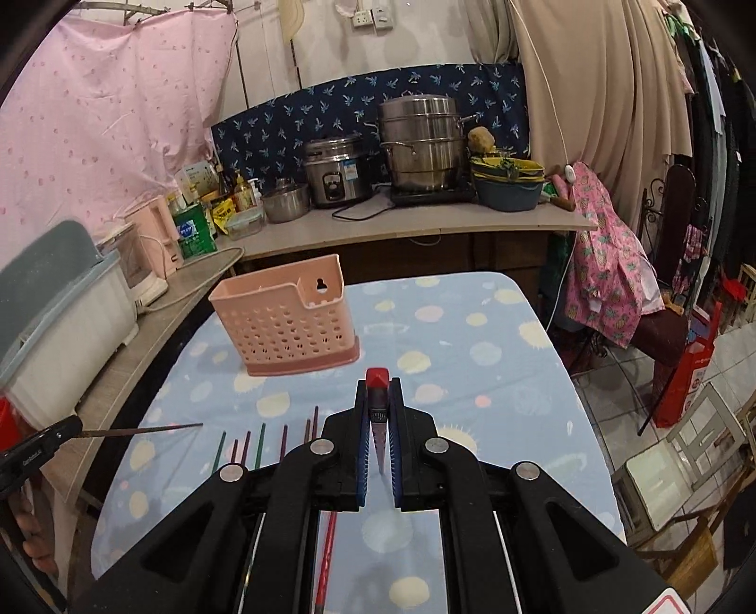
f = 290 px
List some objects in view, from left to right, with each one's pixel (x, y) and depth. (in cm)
- pink plastic basket: [294, 318], 37.1 cm
- silver rice cooker: [337, 174], 93.1 cm
- stainless steel steamer pot: [424, 140], 76.4 cm
- yellow plastic basket: [489, 166], 71.8 cm
- pink floral garment: [605, 294], 75.0 cm

